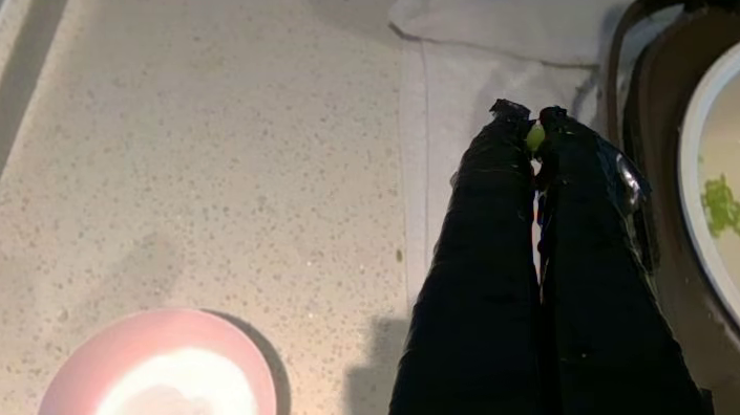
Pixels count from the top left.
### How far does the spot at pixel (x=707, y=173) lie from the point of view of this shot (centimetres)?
43.3 cm.

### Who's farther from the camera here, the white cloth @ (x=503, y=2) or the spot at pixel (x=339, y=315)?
The white cloth @ (x=503, y=2).

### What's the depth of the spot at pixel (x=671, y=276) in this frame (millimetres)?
310 mm.

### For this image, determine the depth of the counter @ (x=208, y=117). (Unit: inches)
20.3 in.

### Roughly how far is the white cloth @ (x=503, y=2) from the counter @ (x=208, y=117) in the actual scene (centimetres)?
25.2 cm.

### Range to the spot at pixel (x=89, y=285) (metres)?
0.456 m.

